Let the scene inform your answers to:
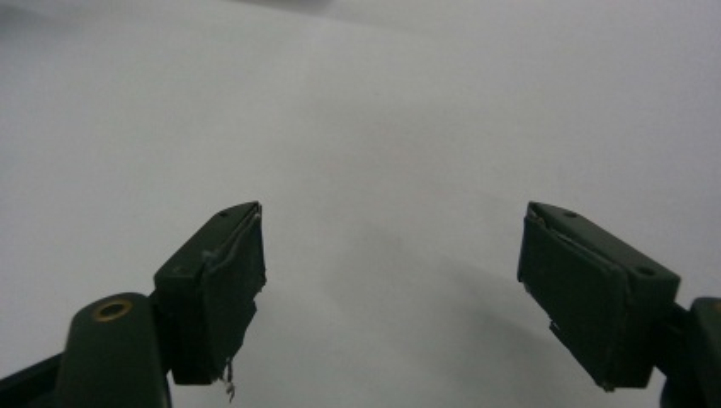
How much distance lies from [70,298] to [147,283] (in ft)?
0.093

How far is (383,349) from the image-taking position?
0.116 metres

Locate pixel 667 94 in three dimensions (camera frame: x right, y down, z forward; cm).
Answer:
(12.8, -4.5, 15.2)

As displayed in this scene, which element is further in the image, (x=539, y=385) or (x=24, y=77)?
(x=24, y=77)

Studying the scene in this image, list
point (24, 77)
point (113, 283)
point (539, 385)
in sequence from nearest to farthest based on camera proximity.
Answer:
point (539, 385) → point (113, 283) → point (24, 77)

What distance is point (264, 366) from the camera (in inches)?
4.61

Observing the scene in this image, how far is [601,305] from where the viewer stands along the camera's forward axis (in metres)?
0.067

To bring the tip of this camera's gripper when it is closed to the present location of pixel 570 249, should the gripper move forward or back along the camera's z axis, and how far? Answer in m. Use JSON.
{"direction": "back", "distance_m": 0.037}

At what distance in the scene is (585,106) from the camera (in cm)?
15.4

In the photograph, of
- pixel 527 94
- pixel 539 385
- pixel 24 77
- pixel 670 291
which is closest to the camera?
pixel 670 291

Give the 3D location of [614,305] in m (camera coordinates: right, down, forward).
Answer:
(0.045, 0.018, 0.064)

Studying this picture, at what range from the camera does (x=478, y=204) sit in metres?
0.137

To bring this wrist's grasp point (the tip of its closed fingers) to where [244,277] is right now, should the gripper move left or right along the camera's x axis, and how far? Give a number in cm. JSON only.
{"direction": "left", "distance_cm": 3.4}

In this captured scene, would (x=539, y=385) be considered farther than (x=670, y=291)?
Yes

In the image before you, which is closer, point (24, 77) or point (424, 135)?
point (424, 135)

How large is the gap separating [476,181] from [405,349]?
68 mm

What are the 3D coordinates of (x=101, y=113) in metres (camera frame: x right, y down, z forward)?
(-0.127, -0.044, 0.180)

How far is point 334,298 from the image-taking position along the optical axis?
0.125m

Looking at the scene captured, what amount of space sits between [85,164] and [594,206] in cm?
21.0

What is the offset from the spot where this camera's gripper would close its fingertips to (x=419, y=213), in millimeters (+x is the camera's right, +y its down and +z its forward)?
(13, -3, 25)

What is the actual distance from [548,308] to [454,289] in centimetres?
4.1

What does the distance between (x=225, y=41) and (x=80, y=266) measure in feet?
0.426

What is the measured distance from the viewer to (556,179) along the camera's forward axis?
139mm

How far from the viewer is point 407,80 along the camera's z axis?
171 millimetres

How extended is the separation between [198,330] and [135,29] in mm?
216

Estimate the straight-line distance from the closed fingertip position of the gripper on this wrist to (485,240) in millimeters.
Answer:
40

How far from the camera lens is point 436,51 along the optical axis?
0.178 m
